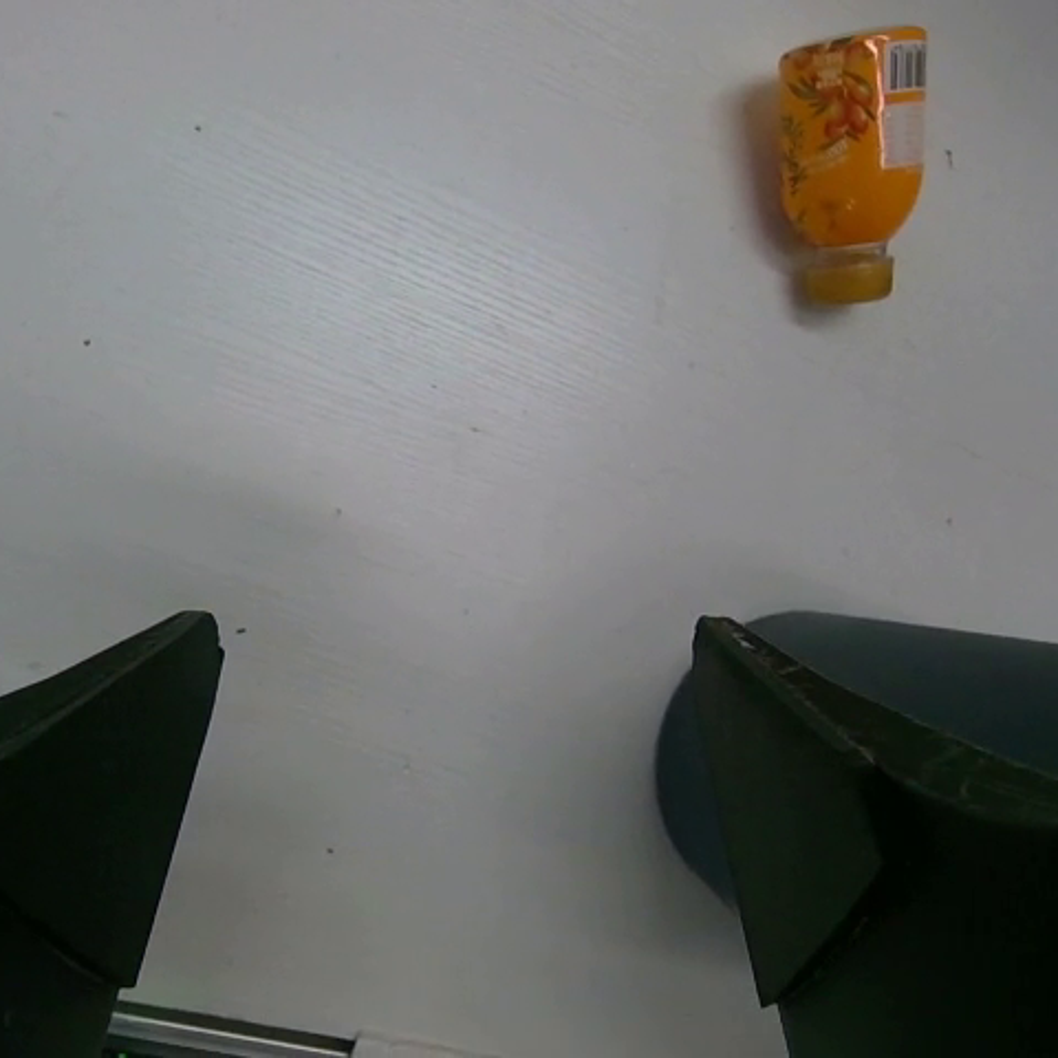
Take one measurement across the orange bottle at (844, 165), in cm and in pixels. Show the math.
True size: about 6.1 cm
Opposite edges: (781, 165), (922, 165)
Size in the image = 922 - 781 = 141 px
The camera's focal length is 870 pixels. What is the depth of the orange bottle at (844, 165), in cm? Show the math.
Distance from the camera = focal length * true size / size in the image = 870 * 6.1 / 141 = 37.6 cm
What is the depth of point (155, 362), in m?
0.37
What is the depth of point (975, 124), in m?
0.47
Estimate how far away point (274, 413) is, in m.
0.38
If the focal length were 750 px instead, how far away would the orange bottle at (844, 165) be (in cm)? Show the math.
Distance from the camera = focal length * true size / size in the image = 750 * 6.1 / 141 = 32.4 cm
